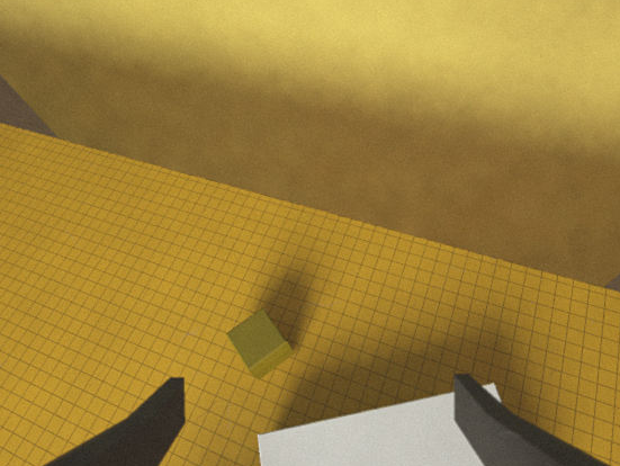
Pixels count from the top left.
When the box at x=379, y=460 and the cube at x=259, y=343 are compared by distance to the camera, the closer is the box.
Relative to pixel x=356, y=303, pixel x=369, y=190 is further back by 605 millimetres.
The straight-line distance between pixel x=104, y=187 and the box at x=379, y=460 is 343 millimetres.
